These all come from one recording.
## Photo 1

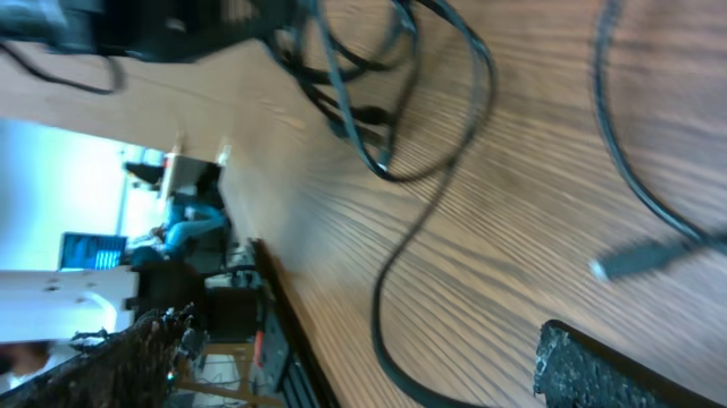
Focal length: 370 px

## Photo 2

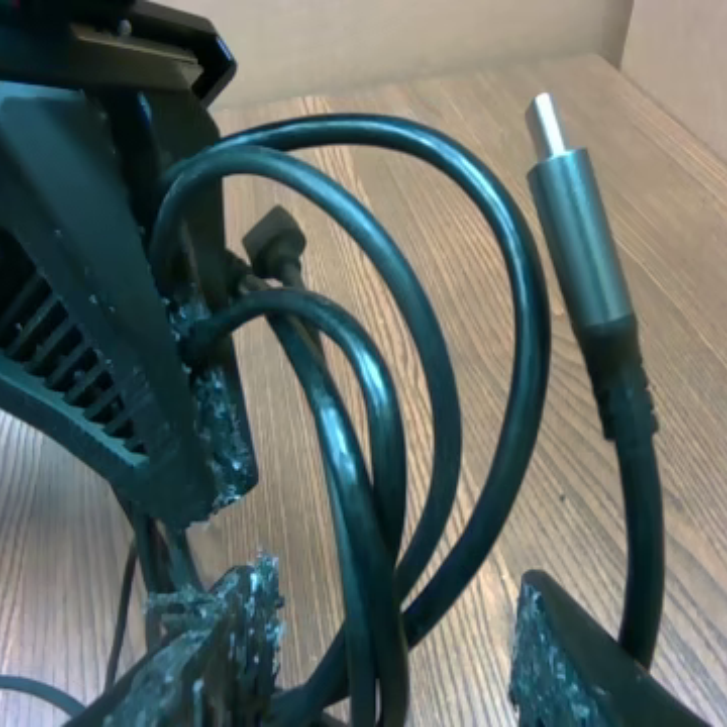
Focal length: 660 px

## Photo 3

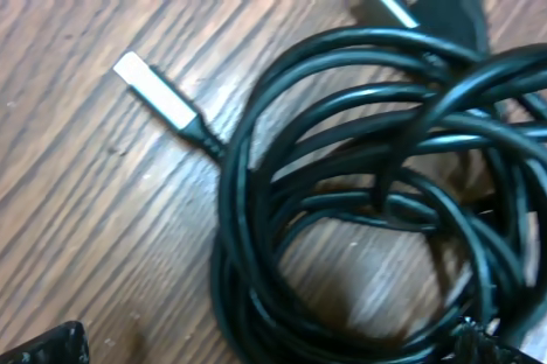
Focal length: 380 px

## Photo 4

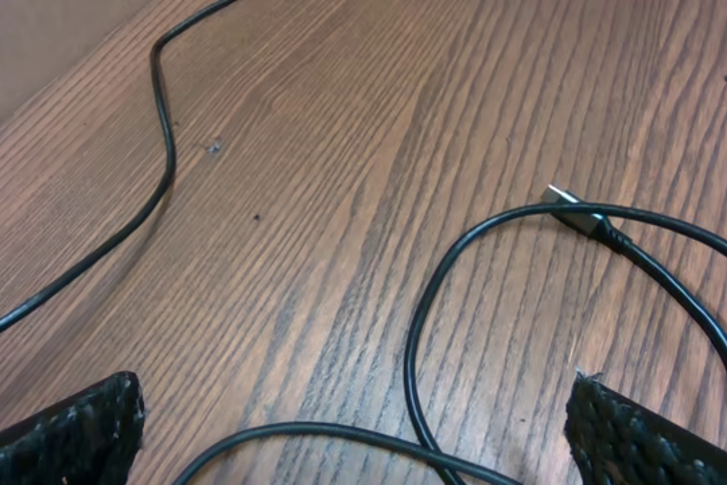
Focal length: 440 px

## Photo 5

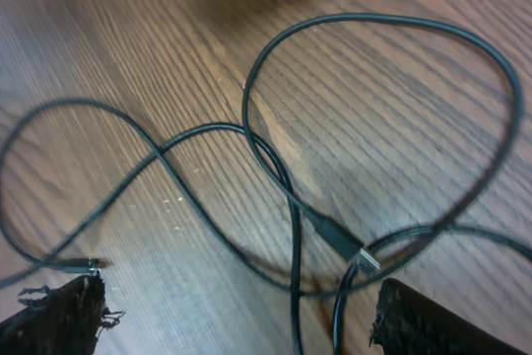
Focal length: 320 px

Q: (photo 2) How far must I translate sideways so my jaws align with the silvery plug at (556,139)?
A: 19 mm right.
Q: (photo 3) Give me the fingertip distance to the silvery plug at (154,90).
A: About 85 mm.
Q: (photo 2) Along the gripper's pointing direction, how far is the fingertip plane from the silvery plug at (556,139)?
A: About 13 mm.
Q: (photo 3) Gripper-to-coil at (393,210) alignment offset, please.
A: 37 mm right / 20 mm up.
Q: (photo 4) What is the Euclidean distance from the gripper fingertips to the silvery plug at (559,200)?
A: About 151 mm.
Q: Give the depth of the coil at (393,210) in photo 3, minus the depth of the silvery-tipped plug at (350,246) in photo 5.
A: -64 mm.
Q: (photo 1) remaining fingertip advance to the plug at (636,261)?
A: About 63 mm.
